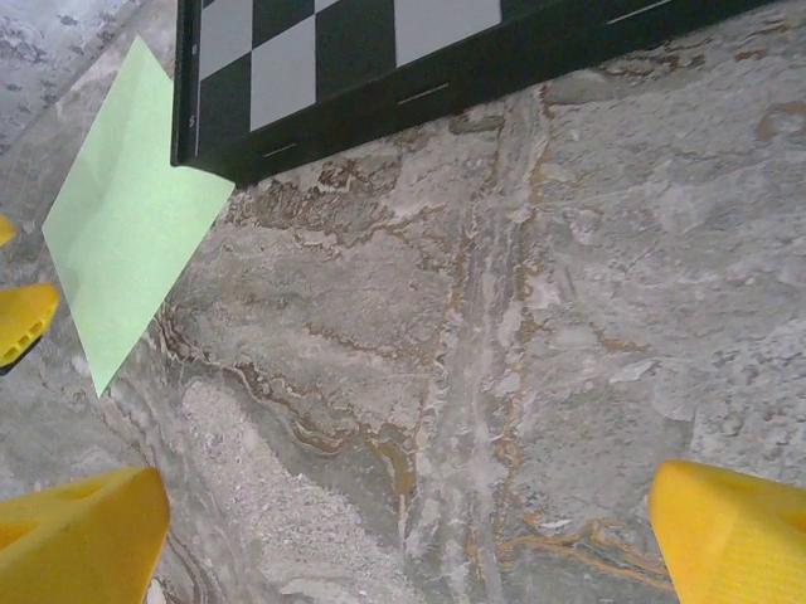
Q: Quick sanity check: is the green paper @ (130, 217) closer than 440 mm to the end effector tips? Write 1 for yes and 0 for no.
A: 1
